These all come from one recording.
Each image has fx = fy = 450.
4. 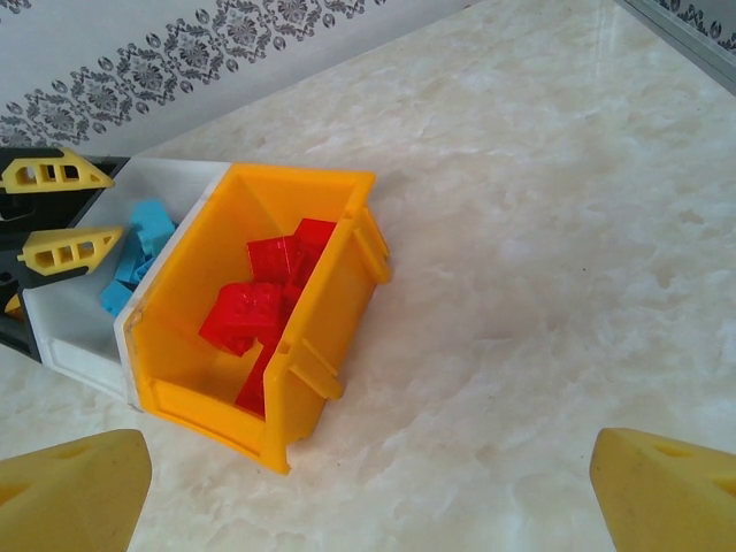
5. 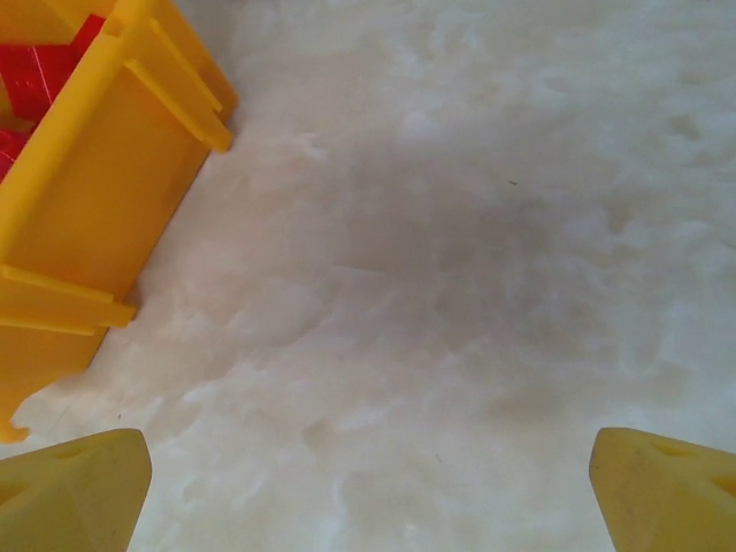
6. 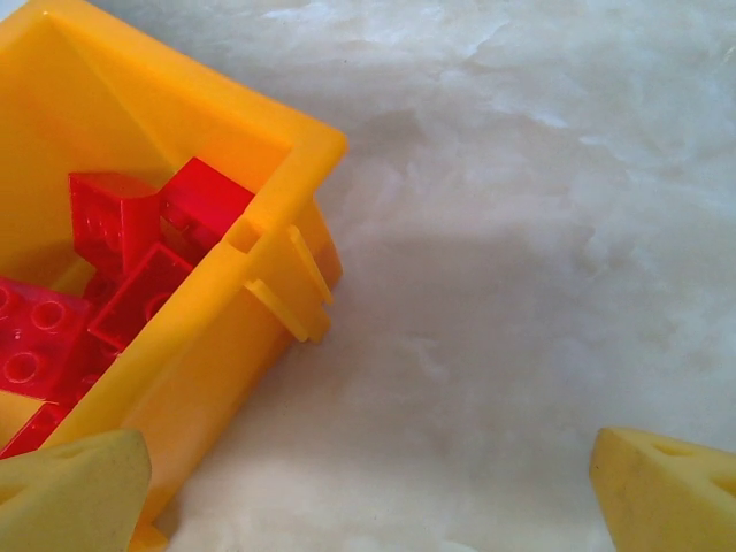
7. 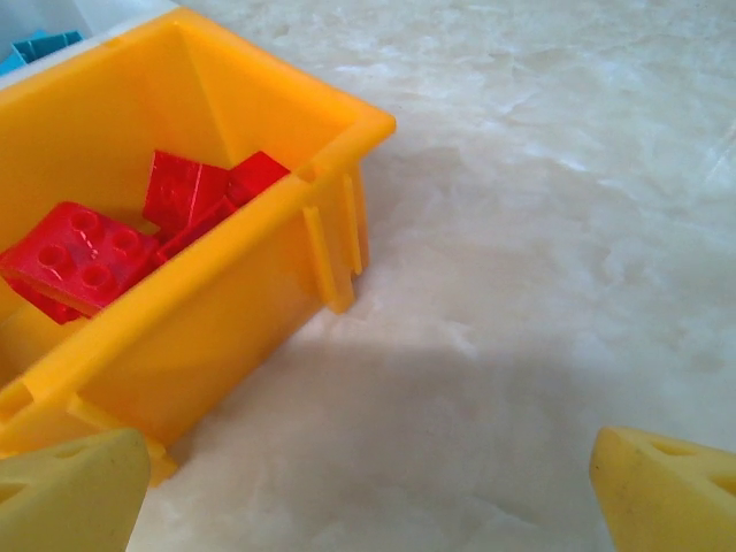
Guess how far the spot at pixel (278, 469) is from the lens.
15.8 centimetres
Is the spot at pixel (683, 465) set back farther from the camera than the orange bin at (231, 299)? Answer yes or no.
No
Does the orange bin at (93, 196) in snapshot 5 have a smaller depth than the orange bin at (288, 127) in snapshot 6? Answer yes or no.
No
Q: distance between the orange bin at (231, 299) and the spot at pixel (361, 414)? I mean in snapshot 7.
6.7 centimetres
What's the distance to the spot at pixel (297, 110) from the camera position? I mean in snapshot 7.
16.7 centimetres
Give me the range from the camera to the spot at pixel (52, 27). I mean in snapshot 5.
21.4 centimetres
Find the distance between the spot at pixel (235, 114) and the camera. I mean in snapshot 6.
11.8 centimetres
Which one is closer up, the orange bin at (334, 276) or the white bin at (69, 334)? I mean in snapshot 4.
The orange bin
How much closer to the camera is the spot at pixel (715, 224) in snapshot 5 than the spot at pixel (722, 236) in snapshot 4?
9.4 centimetres
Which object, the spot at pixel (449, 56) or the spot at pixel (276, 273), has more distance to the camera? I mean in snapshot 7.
The spot at pixel (449, 56)
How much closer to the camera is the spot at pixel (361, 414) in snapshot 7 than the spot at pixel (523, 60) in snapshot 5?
3.6 centimetres
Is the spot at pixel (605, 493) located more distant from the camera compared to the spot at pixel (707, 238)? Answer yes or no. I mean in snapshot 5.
No
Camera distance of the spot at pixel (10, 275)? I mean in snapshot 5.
13.2 centimetres
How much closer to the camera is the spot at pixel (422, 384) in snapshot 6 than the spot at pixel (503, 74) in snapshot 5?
4.2 centimetres
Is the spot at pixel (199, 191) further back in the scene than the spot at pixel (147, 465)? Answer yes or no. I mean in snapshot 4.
Yes
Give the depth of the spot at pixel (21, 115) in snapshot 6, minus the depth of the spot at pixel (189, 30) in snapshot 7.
-3.1 centimetres
